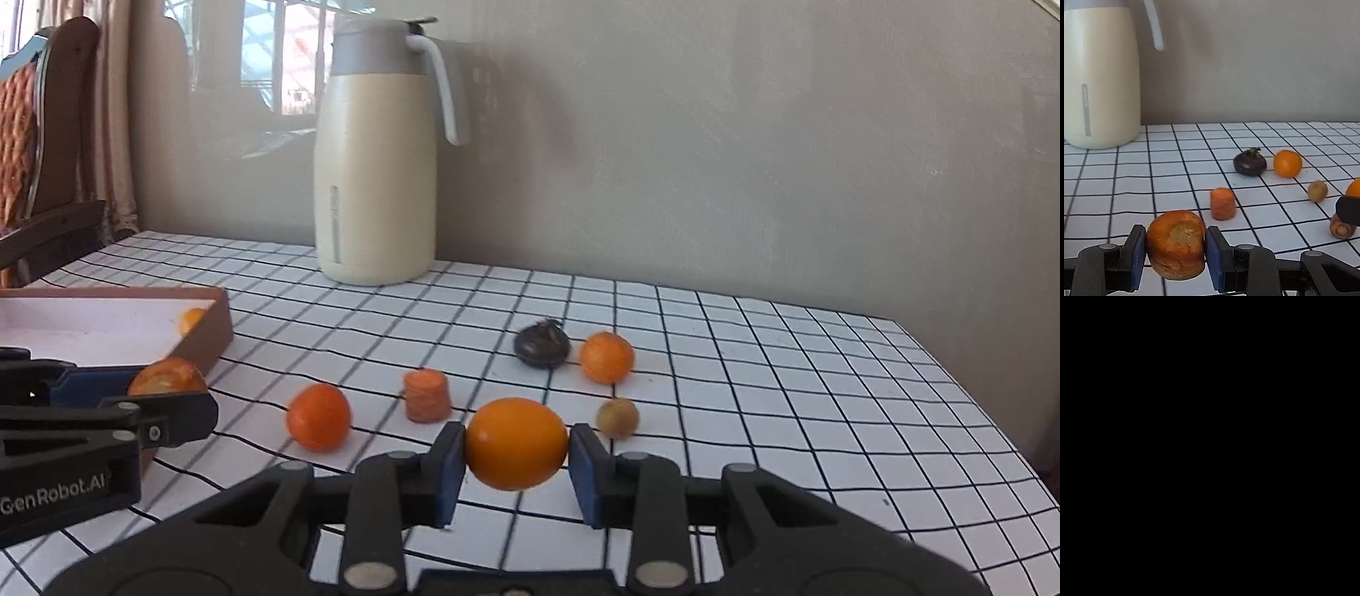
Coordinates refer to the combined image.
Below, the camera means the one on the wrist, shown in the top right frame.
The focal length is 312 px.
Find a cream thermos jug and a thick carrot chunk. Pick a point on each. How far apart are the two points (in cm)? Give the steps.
Cream thermos jug: pixel (1098, 63), depth ~ 42.6 cm
Thick carrot chunk: pixel (1175, 246), depth ~ 13.0 cm
Offset in the image plane ~ 20.7 cm
Depth offset = 42.6 - 13.0 = 29.6 cm
Straight-line distance = sqrt(offset in the image plane**2 + depth offset**2) = sqrt(20.7**2 + 29.6**2) = 36.1 cm
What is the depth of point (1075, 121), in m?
0.454
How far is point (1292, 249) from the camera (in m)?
0.273
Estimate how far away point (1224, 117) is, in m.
0.630
